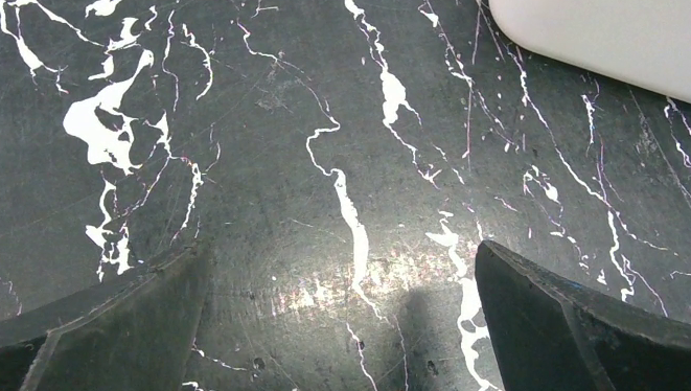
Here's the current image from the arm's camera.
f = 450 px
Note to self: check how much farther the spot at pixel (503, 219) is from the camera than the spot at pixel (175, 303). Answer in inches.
2.9 inches.
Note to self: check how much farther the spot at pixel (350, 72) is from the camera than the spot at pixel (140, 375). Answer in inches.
4.3 inches.
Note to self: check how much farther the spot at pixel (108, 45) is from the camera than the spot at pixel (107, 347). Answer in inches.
4.4 inches.
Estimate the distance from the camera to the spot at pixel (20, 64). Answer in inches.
7.5 inches.
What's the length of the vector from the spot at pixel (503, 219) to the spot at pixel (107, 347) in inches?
6.3 inches.
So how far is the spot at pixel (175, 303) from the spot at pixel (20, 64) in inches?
5.6 inches.
